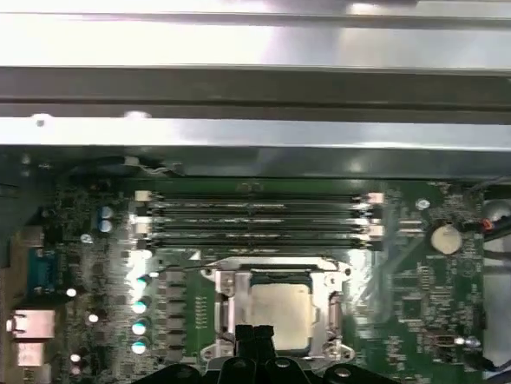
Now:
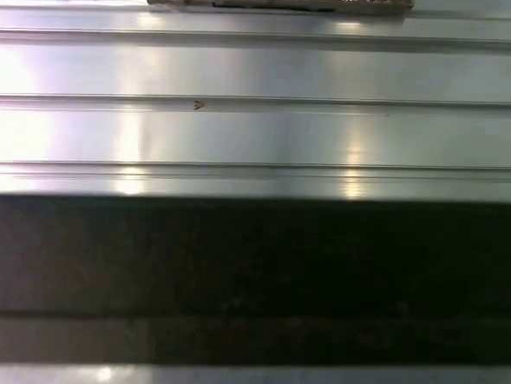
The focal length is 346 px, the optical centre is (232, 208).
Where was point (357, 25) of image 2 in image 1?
[376, 7]
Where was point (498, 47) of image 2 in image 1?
[492, 23]
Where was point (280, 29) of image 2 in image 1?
[315, 11]
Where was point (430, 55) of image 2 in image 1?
[436, 31]
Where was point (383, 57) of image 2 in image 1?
[398, 33]
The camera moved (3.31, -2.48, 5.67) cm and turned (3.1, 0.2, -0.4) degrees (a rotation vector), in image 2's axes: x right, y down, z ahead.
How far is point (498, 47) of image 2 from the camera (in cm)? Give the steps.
Match in image 1: (492, 23)
Lens distortion: small
Corrected for the turn = (492, 23) rotated by (-3.1, -0.2, 0.4) degrees = (484, 49)
Parallax in x = 484 - 498 = -14 px
Pixels from centre = 484 - 232 = 252 px
Depth = (focal length * move right - pixels from centre * move ahead) / parallax = (346 * 3.31 - 252 * 5.67) / (-14) = (1145.26 - 1428.84) / (-14) = -283.58 / (-14) = 20.3 cm
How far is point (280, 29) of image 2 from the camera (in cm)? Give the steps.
Match in image 1: (315, 11)
Lens distortion: small
Corrected for the turn = (315, 11) rotated by (-3.1, -0.2, 0.4) degrees = (313, 36)
Parallax in x = 313 - 280 = 33 px
Pixels from centre = 313 - 232 = 81 px
Depth = (focal length * move right - pixels from centre * move ahead) / parallax = (346 * 3.31 - 81 * 5.67) / 33 = (1145.26 - 459.27) / 33 = 685.99 / 33 = 20.8 cm
